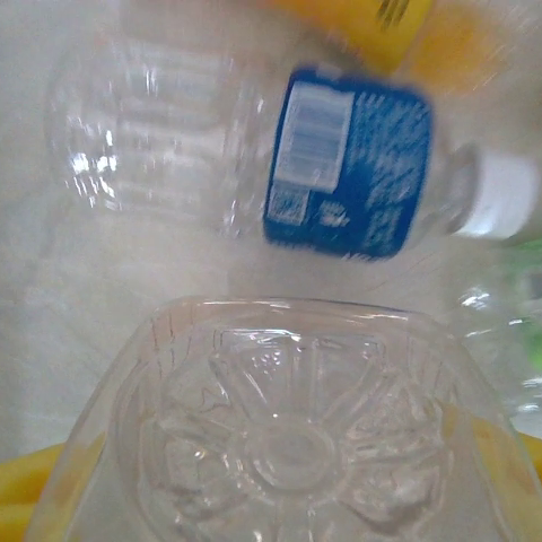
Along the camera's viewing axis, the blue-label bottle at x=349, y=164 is 0.131 meters out.
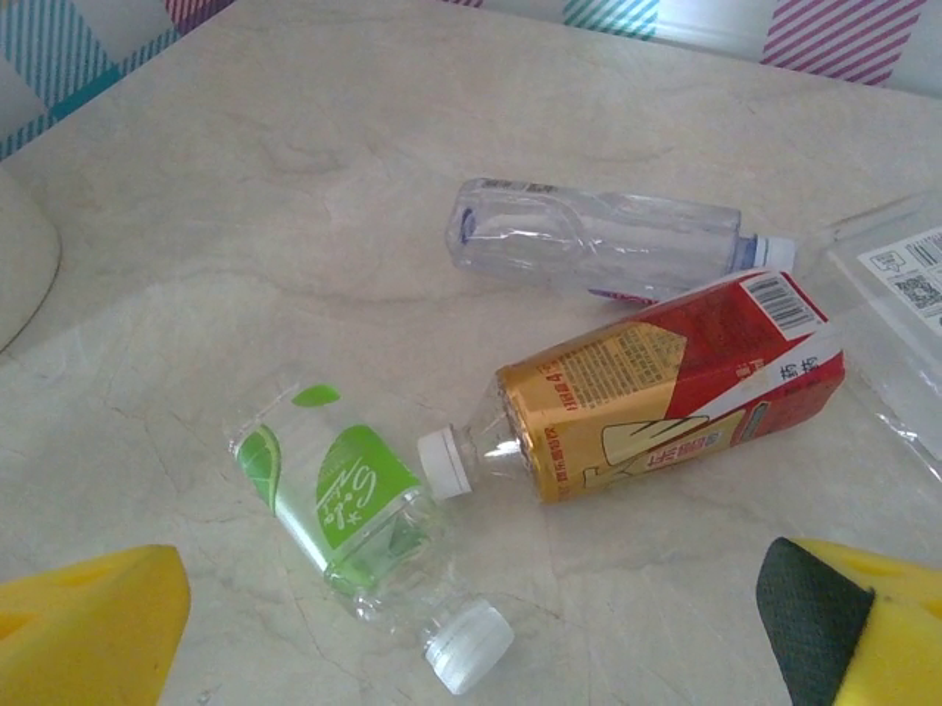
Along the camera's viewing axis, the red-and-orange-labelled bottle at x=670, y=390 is 0.233 meters out.
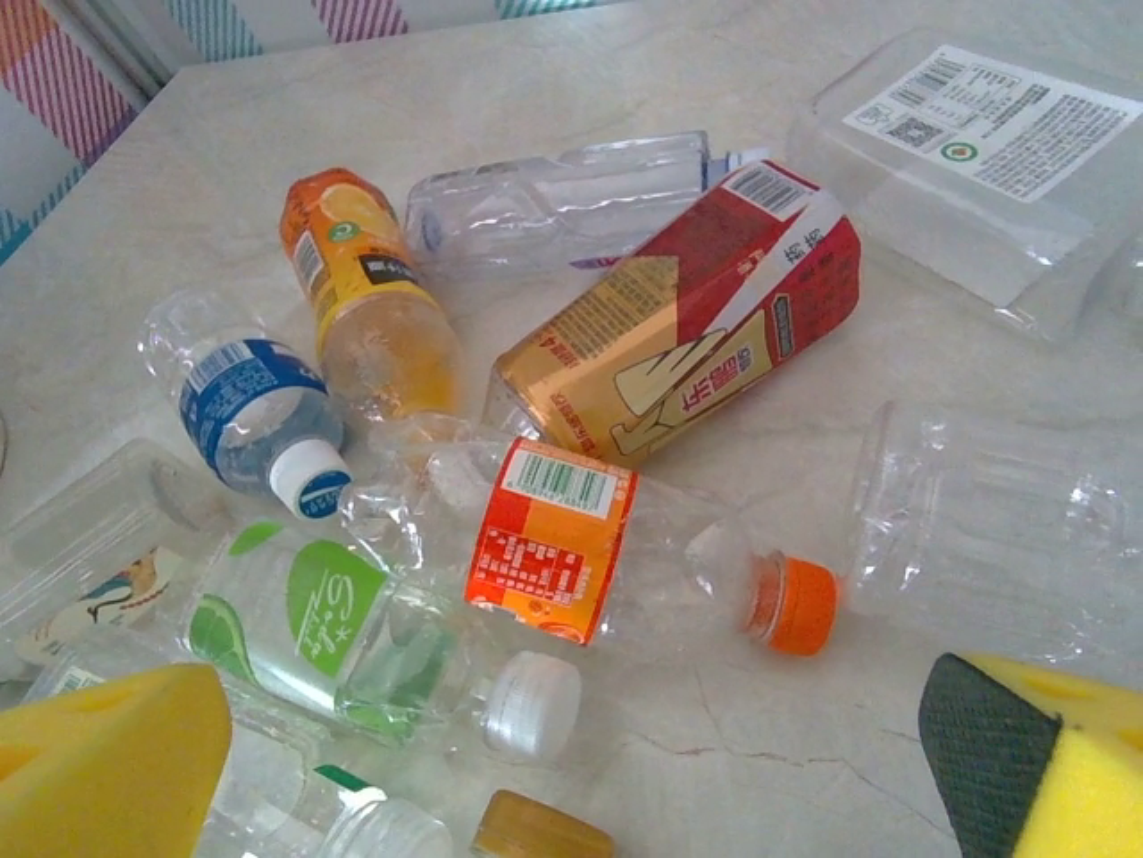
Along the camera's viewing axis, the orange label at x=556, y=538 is 0.207 meters out.
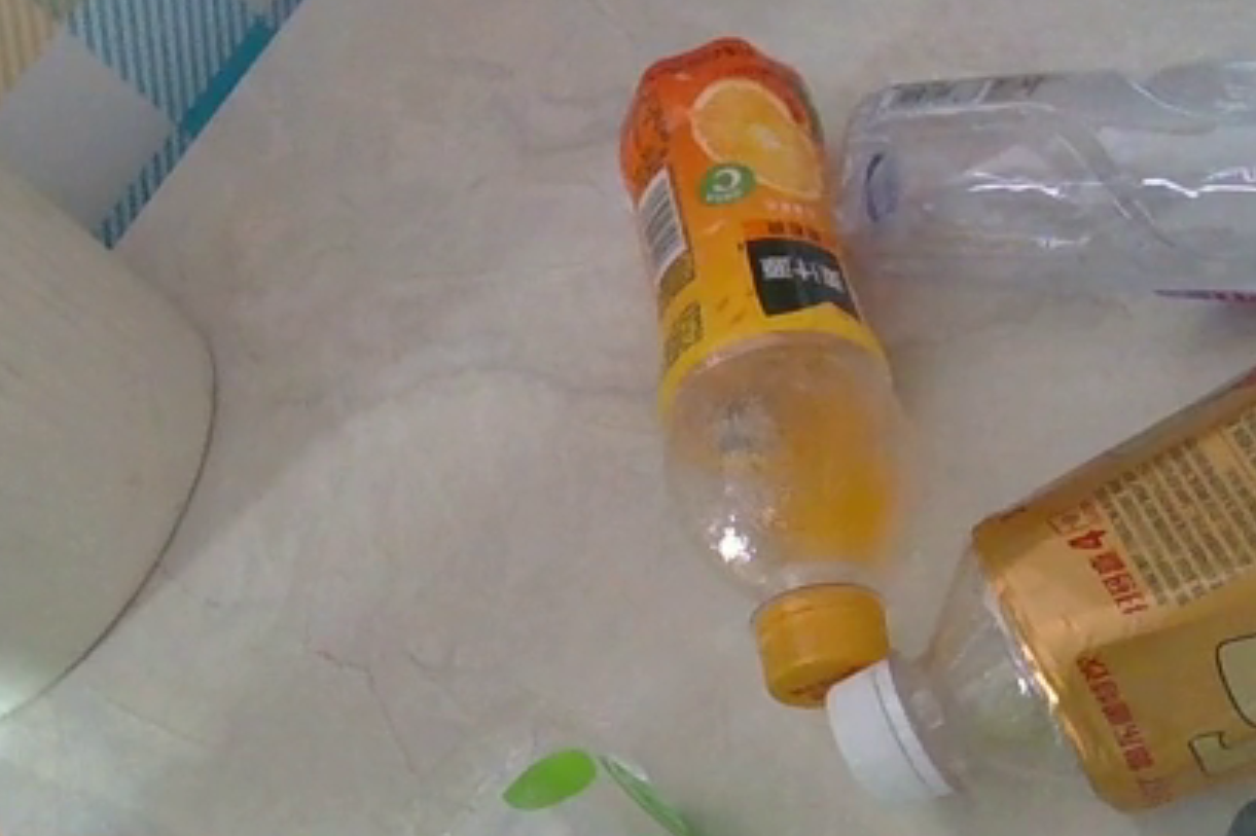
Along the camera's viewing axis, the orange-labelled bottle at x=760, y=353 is 0.303 meters out.
